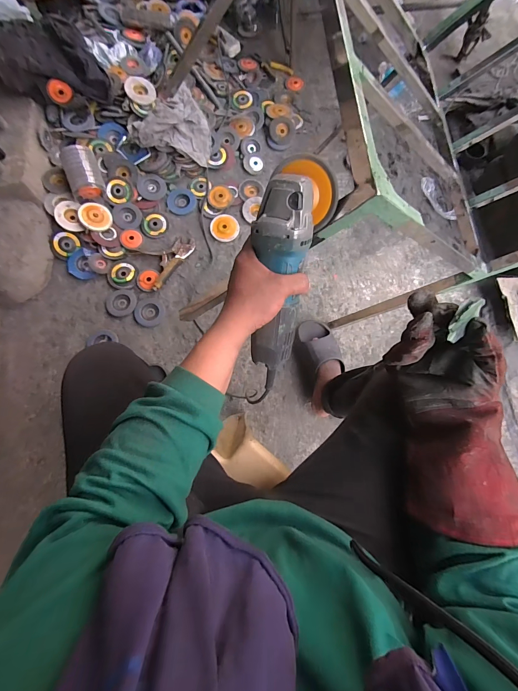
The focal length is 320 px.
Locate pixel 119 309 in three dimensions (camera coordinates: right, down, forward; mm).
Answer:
(-442, -115, 1012)

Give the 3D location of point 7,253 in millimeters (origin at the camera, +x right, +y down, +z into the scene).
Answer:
(-754, -277, 955)

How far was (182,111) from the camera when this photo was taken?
3.395 feet

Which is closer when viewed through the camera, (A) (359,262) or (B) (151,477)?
(B) (151,477)

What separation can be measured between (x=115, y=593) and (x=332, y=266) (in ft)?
3.305

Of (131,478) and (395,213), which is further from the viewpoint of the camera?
(395,213)

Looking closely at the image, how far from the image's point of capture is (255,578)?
22.3 cm

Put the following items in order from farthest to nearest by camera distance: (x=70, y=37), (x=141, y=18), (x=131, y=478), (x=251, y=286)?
(x=141, y=18) > (x=70, y=37) > (x=251, y=286) > (x=131, y=478)

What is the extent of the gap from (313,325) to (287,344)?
533 mm

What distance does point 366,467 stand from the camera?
1.368 feet

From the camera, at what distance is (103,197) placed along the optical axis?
101.7cm

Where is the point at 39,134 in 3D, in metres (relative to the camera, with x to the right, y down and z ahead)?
(-0.697, -0.673, 0.997)

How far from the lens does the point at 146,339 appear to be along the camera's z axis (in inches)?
39.63

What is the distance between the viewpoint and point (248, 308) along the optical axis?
0.364 m

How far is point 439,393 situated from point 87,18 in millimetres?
1660

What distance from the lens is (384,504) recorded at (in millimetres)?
394

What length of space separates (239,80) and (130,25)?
0.430 meters

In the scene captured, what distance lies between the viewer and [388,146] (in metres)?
1.125

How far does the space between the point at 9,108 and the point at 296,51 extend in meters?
0.993

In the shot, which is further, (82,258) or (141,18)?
(141,18)

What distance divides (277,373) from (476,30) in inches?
55.82

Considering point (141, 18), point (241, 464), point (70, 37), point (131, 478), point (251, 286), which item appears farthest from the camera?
point (141, 18)

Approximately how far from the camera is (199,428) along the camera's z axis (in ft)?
1.064
